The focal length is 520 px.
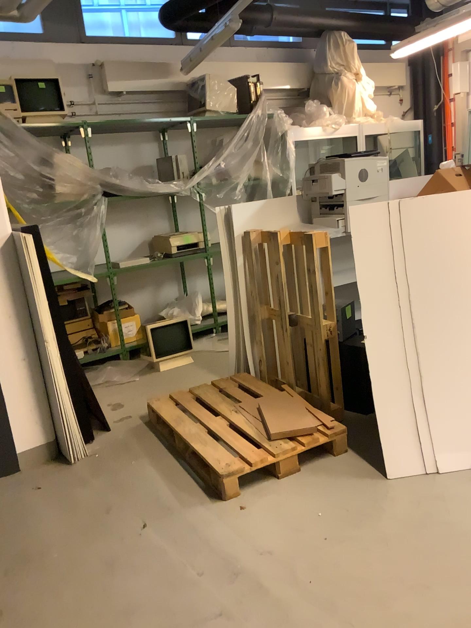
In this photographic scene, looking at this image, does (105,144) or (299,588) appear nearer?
(299,588)

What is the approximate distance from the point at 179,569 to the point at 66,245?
10.2ft

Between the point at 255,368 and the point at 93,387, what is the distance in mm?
1385

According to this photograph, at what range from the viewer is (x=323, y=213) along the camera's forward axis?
3771mm

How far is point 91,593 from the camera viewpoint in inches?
83.0

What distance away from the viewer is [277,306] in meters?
3.61

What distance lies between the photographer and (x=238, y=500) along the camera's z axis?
8.45 feet

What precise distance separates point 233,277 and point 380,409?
1.61 m

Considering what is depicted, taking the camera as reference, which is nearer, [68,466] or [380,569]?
[380,569]

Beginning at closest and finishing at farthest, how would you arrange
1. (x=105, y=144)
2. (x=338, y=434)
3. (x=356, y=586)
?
(x=356, y=586)
(x=338, y=434)
(x=105, y=144)

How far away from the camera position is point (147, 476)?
2.92 meters

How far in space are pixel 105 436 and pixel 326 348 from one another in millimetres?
1577

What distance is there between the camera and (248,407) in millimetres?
3316

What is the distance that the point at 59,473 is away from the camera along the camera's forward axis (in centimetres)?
308

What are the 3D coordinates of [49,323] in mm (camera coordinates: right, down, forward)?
(-1070, 96, 3006)

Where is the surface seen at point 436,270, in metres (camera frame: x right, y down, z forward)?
(1.04, -0.19, 2.67)

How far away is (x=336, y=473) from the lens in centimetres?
270

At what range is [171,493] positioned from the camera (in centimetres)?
272

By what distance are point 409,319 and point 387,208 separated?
581 millimetres

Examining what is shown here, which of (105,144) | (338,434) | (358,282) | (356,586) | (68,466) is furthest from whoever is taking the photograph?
(105,144)

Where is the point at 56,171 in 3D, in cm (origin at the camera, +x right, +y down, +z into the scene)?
(-150, -114, 438)

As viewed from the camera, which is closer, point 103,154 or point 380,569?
point 380,569

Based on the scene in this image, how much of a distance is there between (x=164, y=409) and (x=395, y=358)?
1.53m
